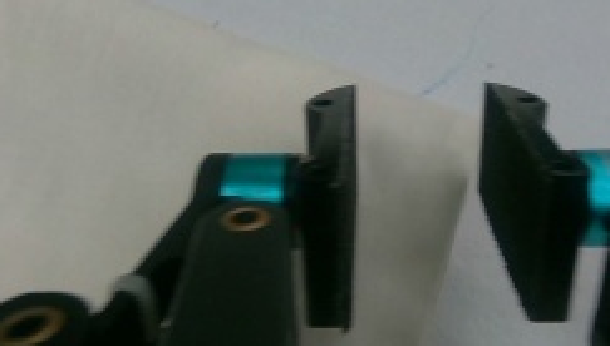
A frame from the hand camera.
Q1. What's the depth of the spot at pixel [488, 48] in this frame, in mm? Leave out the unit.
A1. 160

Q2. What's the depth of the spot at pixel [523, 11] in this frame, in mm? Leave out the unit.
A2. 167

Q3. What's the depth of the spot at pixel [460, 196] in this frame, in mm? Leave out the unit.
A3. 135

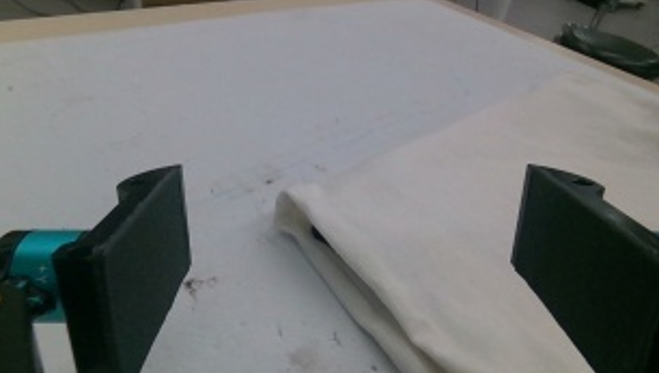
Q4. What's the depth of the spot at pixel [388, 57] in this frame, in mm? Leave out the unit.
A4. 412

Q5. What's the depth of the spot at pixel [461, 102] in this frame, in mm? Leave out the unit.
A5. 365

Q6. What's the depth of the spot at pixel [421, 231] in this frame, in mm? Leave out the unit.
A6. 228

